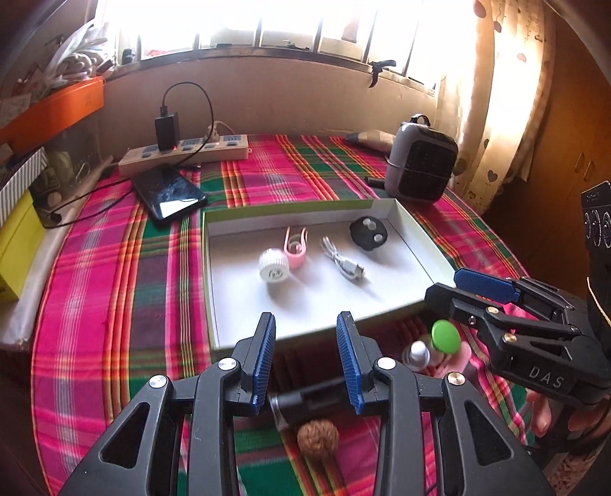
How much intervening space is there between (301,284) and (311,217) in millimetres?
89

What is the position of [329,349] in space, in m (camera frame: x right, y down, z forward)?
(0.019, 0.073, 0.181)

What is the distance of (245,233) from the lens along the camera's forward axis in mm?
254

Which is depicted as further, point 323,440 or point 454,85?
point 454,85

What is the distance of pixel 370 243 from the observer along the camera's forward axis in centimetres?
25.5

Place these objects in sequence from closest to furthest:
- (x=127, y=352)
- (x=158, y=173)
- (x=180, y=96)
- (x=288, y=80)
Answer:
(x=127, y=352) < (x=158, y=173) < (x=180, y=96) < (x=288, y=80)

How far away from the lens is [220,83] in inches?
15.34

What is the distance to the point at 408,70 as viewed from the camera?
469 millimetres

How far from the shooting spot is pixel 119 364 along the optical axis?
135 mm

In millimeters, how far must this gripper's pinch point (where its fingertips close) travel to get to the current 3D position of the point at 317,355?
63

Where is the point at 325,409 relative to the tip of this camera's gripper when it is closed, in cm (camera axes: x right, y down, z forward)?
(1.4, 6.4, 0.1)

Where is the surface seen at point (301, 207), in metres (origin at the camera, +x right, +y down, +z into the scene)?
(-0.004, -0.058, 0.257)

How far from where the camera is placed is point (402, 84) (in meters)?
0.49

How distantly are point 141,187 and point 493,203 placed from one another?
1.23m

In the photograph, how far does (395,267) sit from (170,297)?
236 mm

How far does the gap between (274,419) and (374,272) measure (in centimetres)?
17.5

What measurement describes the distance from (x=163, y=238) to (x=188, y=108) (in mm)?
372

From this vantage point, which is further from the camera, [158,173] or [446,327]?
[158,173]

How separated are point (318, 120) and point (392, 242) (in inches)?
16.70

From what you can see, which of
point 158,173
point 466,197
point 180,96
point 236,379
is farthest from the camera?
point 466,197

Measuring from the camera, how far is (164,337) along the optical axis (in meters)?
0.16

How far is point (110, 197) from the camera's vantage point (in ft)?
0.89

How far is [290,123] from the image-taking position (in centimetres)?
51.5

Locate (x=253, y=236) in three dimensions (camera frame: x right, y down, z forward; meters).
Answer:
(-0.057, -0.025, 0.252)

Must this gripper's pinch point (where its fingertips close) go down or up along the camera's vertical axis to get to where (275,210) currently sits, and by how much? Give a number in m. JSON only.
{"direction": "up", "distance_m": 0.087}

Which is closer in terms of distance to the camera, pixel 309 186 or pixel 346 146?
pixel 309 186

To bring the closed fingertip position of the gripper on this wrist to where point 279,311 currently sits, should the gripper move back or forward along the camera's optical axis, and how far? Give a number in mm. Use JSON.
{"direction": "forward", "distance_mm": 67}
